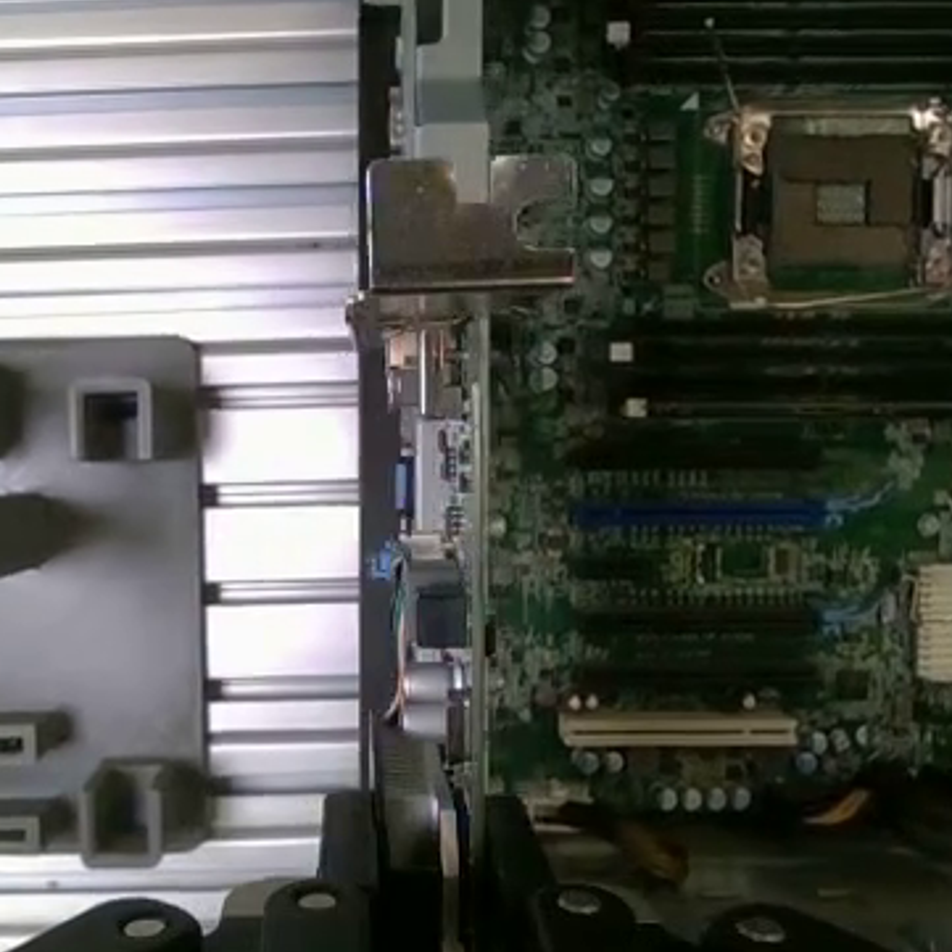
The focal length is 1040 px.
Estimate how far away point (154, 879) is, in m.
0.42
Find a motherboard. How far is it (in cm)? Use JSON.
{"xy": [837, 470], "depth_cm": 39.0}
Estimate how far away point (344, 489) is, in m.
0.42
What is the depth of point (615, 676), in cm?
39.3
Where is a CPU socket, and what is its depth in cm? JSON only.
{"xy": [855, 214], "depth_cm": 38.4}
